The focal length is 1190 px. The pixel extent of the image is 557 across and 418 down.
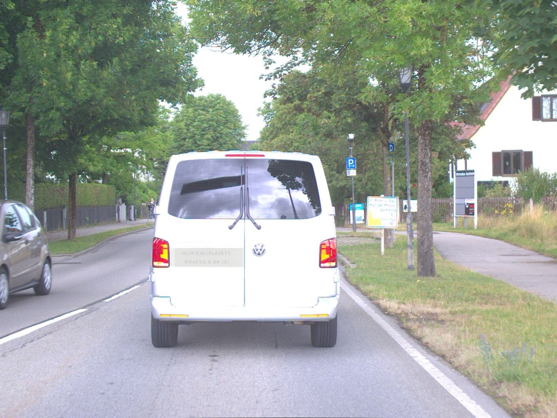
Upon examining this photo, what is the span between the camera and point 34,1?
36.3 metres

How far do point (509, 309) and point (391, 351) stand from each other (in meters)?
4.92

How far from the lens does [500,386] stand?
375 inches

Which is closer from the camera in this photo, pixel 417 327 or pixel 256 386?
pixel 256 386

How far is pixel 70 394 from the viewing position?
30.8ft

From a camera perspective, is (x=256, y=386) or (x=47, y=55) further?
(x=47, y=55)

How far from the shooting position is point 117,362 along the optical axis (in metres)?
11.2

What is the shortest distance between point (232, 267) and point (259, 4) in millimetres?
8252

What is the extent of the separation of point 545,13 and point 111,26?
2531 cm

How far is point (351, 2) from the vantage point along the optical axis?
2058 centimetres

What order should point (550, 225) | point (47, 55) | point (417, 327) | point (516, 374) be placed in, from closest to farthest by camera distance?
1. point (516, 374)
2. point (417, 327)
3. point (47, 55)
4. point (550, 225)

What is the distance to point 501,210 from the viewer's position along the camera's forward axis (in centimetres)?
5289

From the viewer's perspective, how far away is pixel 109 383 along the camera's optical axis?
32.6ft

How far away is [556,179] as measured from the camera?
52.7 metres

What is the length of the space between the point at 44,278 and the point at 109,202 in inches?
1934

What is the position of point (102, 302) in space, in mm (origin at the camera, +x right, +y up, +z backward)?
(-2621, -1378, -17781)

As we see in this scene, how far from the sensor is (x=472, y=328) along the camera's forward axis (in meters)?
13.6

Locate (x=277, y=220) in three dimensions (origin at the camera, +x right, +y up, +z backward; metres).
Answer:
(-0.01, -0.10, -10.88)

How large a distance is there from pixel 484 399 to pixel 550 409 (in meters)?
0.84

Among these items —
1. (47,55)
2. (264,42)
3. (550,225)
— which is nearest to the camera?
(264,42)

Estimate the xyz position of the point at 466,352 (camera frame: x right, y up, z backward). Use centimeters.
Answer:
(181, -138, -1153)

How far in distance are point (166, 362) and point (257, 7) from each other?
337 inches

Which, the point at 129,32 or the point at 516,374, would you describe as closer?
the point at 516,374
